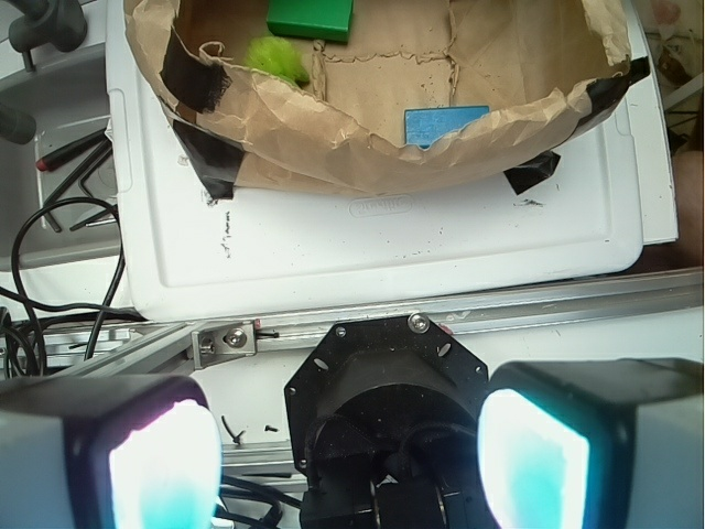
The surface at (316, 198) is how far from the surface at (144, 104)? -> 15.8 cm
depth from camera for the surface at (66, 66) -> 30.7 cm
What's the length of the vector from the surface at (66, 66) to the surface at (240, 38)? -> 17.7 cm
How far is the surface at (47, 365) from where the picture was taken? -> 30.6 cm
